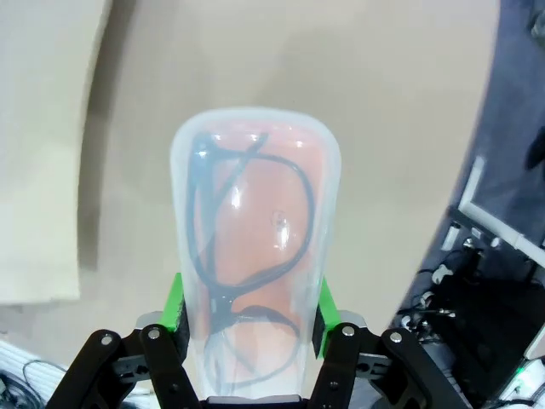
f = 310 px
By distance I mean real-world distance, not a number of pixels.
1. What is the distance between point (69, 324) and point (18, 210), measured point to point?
About 188 mm.
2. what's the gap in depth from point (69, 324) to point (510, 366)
Estimated 516 mm.
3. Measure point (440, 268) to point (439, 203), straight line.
It's about 1293 mm.
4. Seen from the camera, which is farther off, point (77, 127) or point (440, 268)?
It would be point (440, 268).
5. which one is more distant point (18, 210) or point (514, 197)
I'd go with point (514, 197).
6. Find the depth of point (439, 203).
Point (439, 203) sits about 290 mm away.
